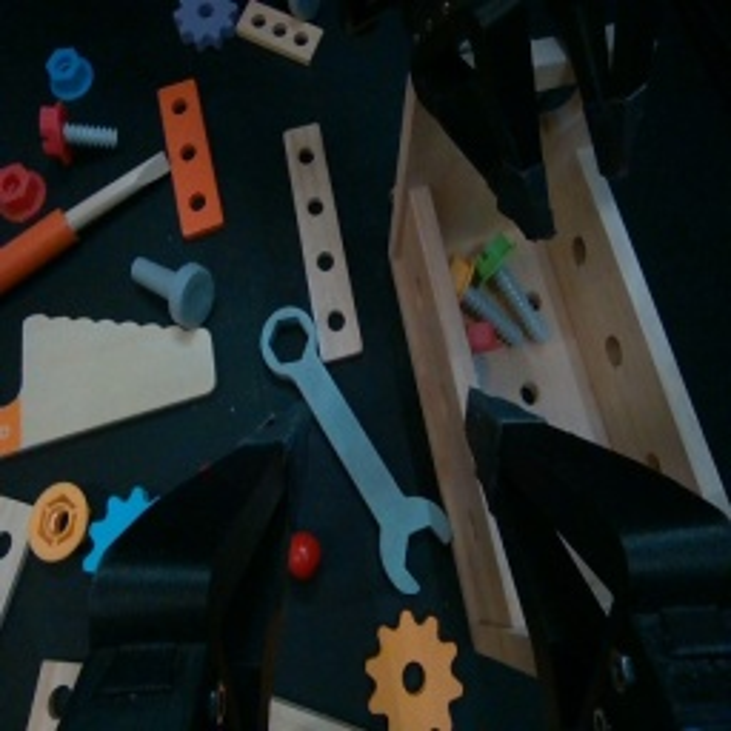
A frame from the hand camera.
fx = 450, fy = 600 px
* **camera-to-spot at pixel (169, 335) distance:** 30.3 cm
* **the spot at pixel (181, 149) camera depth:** 34.2 cm
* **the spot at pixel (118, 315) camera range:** 30.7 cm
